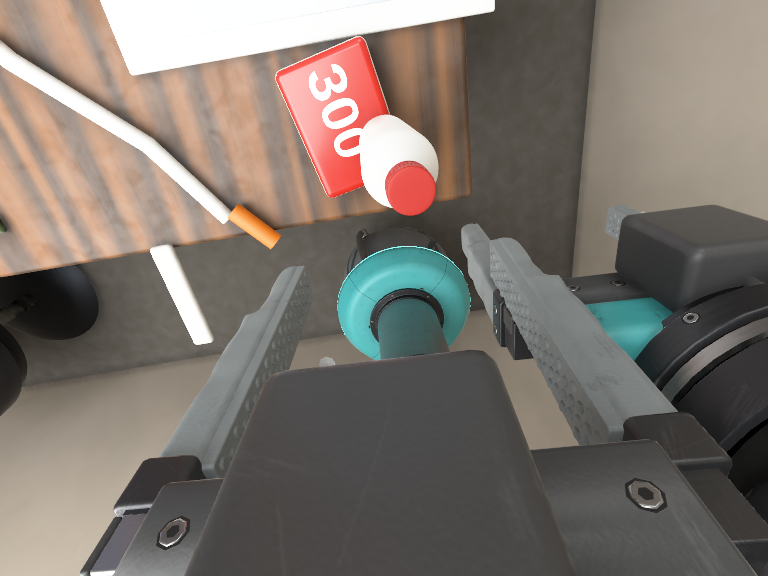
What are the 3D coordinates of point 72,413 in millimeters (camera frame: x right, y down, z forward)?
(-1063, 428, 1306)

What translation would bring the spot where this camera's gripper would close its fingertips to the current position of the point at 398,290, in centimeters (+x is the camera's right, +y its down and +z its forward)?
(3.0, 1.4, 78.1)

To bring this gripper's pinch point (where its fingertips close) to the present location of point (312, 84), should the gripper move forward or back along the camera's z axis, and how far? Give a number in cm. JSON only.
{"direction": "forward", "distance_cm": 22.3}

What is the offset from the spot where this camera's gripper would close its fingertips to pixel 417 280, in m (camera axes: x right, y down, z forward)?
(0.077, -0.011, 0.780)

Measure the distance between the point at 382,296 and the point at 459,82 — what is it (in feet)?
1.925

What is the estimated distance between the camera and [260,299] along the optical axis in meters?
1.389

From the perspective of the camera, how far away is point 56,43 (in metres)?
0.401

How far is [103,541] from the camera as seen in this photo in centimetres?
6.7

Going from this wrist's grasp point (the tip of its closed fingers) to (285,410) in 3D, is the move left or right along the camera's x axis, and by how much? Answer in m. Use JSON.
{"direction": "left", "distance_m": 0.018}

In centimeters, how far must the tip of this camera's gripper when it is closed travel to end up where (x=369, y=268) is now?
78.9

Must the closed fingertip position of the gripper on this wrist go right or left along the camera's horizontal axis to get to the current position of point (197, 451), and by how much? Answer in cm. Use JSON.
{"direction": "left", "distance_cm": 4.7}

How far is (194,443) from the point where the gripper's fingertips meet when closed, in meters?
0.105

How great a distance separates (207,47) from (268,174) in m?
0.141

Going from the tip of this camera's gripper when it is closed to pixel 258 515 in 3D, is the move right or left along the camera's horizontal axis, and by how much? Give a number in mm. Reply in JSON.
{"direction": "left", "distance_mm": 17}

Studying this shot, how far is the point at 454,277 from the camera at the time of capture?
3.199ft

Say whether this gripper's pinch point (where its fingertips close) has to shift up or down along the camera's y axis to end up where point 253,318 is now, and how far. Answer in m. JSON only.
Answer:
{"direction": "down", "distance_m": 0.018}

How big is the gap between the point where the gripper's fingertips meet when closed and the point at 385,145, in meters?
0.131

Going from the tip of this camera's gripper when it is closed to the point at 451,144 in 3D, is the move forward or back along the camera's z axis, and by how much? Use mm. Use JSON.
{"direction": "forward", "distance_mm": 307}

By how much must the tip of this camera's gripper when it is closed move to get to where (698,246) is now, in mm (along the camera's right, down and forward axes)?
(76, -3, -68)

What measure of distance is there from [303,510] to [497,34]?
1.291m
